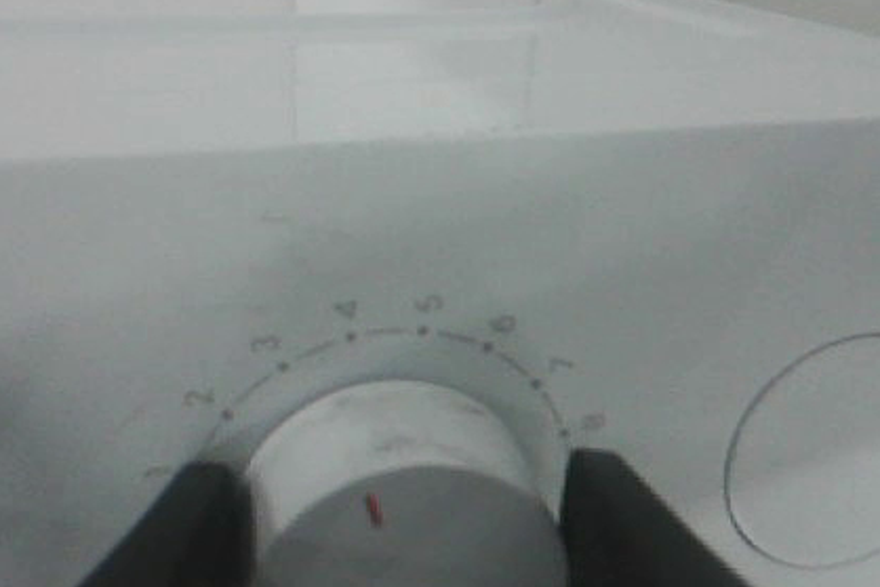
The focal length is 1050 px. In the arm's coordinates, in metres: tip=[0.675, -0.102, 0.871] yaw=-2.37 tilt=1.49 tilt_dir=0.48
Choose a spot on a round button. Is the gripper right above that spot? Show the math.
Round button: at (847, 447)
Where the gripper would land: (386, 544)
Gap right in the image ~ -0.012 m (as if seen from straight overhead; perspective puts the point's pixel right of the landing spot)
Gap up in the image ~ 0.008 m
Image right, in the arm's axes = (cos(yaw), sin(yaw)) = (cos(-2.37), sin(-2.37)) = (-0.717, -0.697)
Image up, in the arm's axes = (-sin(yaw), cos(yaw)) = (0.697, -0.717)
Move = gap right * image right + gap up * image up = -0.012 * (-0.717, -0.697) + 0.008 * (0.697, -0.717) = (0.014, 0.003) m
Target = tip + move = (0.675, -0.102) + (0.014, 0.003) = (0.689, -0.099) m
Distance to move = sqrt(0.014**2 + 0.003**2) = 0.014 m
Lined up (within 0.02 m)? 0.014 < 0.02, so yes
